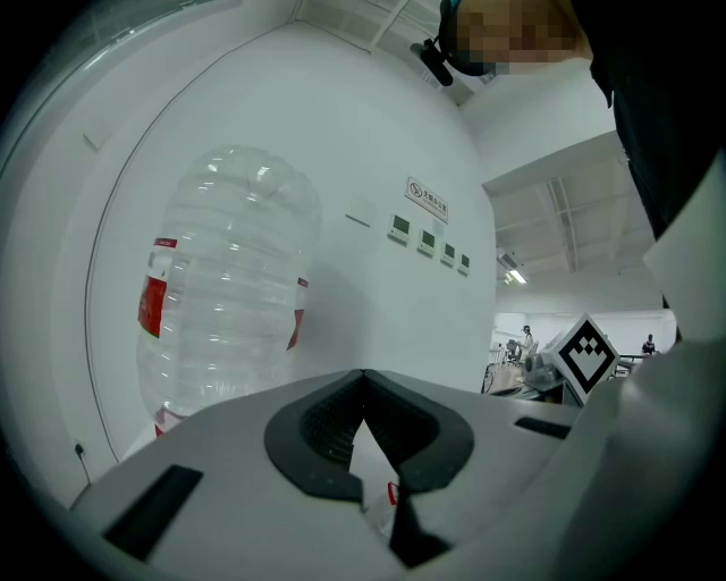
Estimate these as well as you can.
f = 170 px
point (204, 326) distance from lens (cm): 12.3
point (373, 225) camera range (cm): 52.7
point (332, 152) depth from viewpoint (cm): 48.3
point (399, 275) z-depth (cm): 55.6
